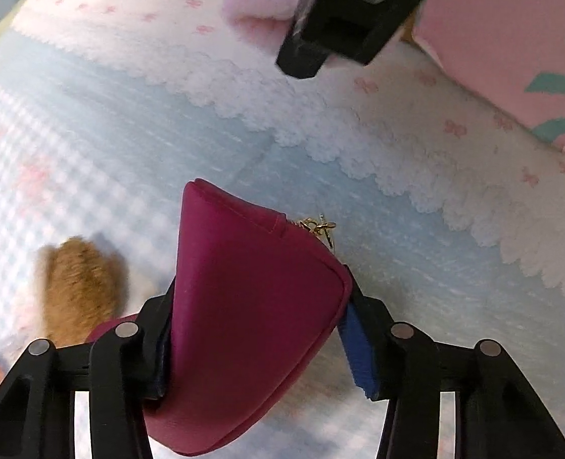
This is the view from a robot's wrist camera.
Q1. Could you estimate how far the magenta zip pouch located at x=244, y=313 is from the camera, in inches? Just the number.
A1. 3.1

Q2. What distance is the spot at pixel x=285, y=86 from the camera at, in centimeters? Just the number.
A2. 12.9

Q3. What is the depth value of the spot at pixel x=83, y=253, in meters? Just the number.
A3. 0.113

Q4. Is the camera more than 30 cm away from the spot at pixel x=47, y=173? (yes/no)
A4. No

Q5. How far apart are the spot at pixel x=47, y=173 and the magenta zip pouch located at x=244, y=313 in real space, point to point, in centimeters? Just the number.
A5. 13.3

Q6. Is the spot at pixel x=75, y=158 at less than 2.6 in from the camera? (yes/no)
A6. No

